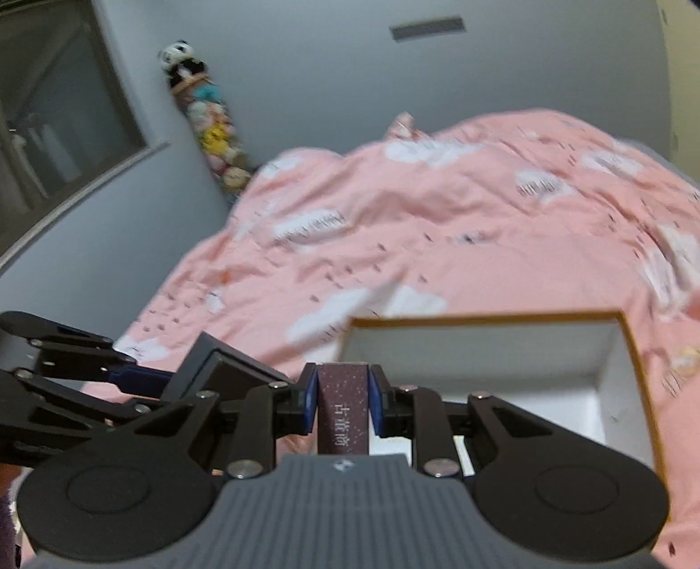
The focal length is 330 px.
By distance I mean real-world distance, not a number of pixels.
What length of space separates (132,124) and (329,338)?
205.3cm

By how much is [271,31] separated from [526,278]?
6.962ft

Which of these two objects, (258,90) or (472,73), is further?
(258,90)

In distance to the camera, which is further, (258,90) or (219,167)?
(219,167)

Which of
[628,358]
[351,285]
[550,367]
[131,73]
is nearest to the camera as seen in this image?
[628,358]

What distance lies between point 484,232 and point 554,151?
491 mm

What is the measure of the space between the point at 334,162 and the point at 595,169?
0.70 meters

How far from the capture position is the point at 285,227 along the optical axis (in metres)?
0.79

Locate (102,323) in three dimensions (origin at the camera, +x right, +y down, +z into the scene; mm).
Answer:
(-1207, 185, 1300)

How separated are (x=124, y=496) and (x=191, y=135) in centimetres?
248.1

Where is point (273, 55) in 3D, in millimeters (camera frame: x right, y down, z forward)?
(-478, -1462, 1731)

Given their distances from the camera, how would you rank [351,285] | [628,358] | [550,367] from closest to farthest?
[628,358] < [550,367] < [351,285]

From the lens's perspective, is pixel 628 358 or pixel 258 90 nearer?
pixel 628 358

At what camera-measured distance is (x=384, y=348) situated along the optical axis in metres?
0.37

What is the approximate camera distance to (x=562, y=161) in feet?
2.45

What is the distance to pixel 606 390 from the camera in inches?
10.91

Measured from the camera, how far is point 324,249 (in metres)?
0.71

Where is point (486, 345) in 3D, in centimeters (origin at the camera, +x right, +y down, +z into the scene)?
(14.5, 6.4, 33.2)

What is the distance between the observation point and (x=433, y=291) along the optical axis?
0.52 metres

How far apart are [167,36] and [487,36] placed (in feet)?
7.00

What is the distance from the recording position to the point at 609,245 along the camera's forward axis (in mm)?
417

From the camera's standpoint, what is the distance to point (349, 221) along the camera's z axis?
2.485 feet

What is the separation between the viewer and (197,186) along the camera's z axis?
80.92 inches
